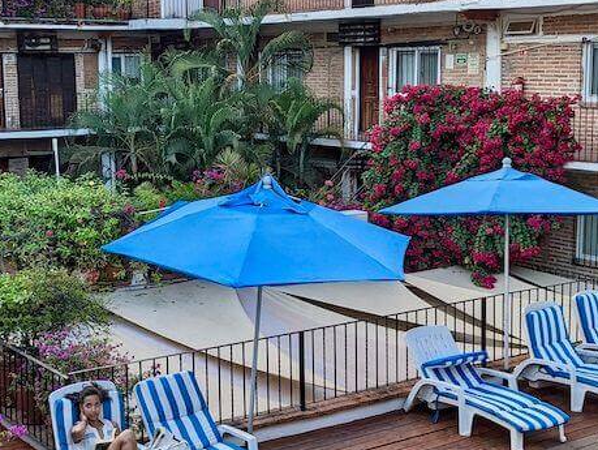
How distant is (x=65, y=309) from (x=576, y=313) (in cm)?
686

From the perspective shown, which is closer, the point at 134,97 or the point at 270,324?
the point at 270,324

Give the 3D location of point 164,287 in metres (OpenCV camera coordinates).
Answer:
(-2.11, 0.98, 15.27)

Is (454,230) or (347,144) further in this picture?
(347,144)

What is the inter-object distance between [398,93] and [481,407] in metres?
11.5

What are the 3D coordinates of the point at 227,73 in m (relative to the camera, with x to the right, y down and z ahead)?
(-1.87, -3.92, 25.31)

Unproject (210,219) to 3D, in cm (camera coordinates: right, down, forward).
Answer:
(-91, -5, 993)

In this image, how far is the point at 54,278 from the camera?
1117cm

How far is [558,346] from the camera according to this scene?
40.4 ft

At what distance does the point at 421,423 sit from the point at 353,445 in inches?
42.9

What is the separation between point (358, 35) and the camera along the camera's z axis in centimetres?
2355

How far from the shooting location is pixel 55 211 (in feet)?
51.3

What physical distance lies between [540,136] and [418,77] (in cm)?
477

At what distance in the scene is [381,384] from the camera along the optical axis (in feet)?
39.9

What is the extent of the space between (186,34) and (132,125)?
629 centimetres

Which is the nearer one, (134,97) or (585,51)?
(585,51)

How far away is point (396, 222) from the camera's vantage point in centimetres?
2044

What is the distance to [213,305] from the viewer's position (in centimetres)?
1415

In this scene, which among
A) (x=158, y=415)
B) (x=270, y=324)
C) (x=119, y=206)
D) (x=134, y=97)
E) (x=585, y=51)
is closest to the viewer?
(x=158, y=415)

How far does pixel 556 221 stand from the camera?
20.0 metres

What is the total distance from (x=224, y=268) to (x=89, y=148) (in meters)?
15.5

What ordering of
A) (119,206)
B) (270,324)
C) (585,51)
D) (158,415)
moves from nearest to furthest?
(158,415), (270,324), (119,206), (585,51)

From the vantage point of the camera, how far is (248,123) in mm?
23239
